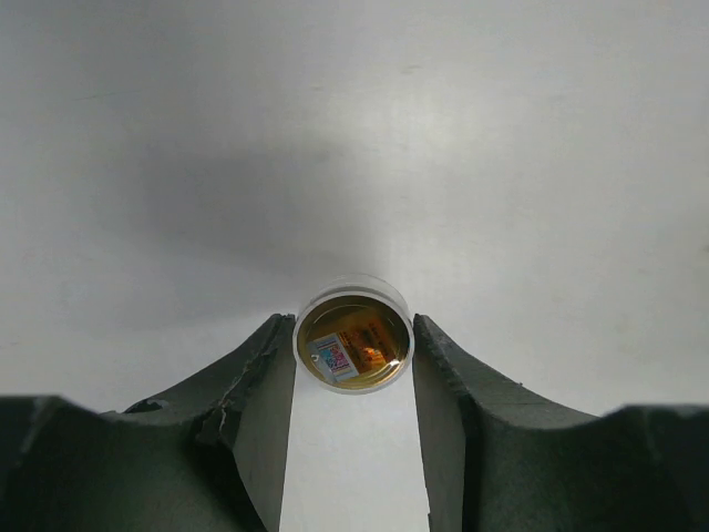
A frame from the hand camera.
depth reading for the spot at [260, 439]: 93 mm
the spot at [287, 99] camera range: 150 mm
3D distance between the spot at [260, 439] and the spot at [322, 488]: 141 mm
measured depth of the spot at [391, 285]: 184 mm
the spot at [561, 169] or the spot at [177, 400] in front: the spot at [177, 400]
